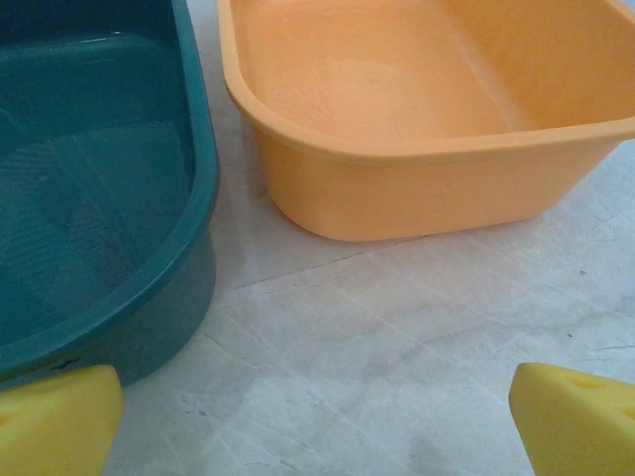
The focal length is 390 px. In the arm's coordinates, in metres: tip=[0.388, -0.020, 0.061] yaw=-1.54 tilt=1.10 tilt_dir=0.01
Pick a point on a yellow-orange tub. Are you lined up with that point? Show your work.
Yellow-orange tub: at (409, 118)
Going straight down, the gripper lands at: (309, 425)
Gap right in the image ≈ 0.055 m
Gap up in the image ≈ 0.154 m
Image right, in the arm's axes = (cos(yaw), sin(yaw)) = (cos(-1.54), sin(-1.54)) = (0.031, -1.000)
Image up, in the arm's axes = (-sin(yaw), cos(yaw)) = (1.000, 0.031)
Move = gap right · image right + gap up · image up = 0.055 · (0.031, -1.000) + 0.154 · (1.000, 0.031) = (0.156, -0.050) m
Target = tip + move = (0.388, -0.020) + (0.156, -0.050) = (0.544, -0.070) m
Distance to move = √(0.156² + (-0.050)²) = 0.164 m
Lined up (within 0.02 m)? 0.164 ≥ 0.02, so no
